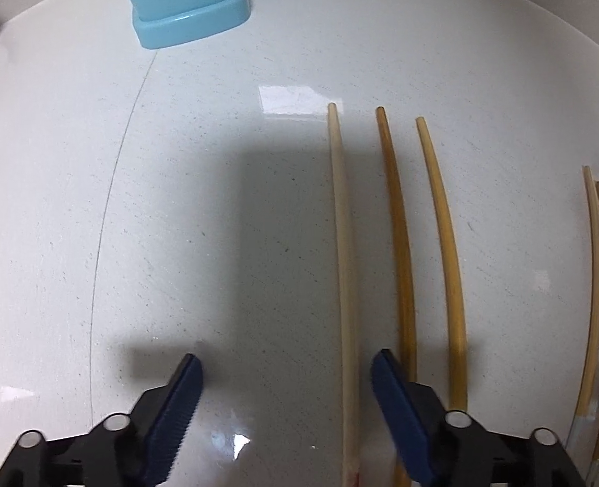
In terms of depth, which comes first from the camera: the spot at <410, 161> or the spot at <221, 338>?
The spot at <221, 338>.

In terms of depth, which comes first from the camera: the pale chopstick at pixel <346, 304> or the spot at <548, 186>?
The pale chopstick at pixel <346, 304>.

The spot at <523, 415> closer than 20 cm to the lens? (yes/no)
Yes.

Estimate the distance between the camera and the spot at <161, 269>. A rough figure will do.
Around 13 cm.

Report the depth value at the spot at <199, 341>. A rough figure will do.
Around 12 cm.

Tell me the distance from the viewpoint to the spot at <307, 278>. A rough figure will do.
Around 13 cm.

